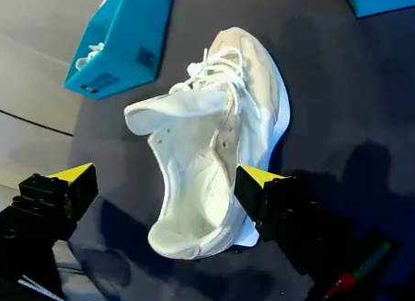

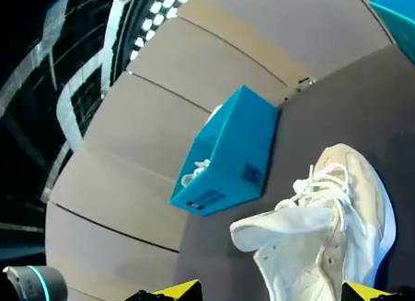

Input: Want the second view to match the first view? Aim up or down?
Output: down
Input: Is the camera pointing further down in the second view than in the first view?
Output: no
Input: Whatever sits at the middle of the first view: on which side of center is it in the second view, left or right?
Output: right
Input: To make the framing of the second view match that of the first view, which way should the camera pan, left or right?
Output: right
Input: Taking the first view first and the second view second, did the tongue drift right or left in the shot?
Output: right
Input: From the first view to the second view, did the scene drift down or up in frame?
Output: down
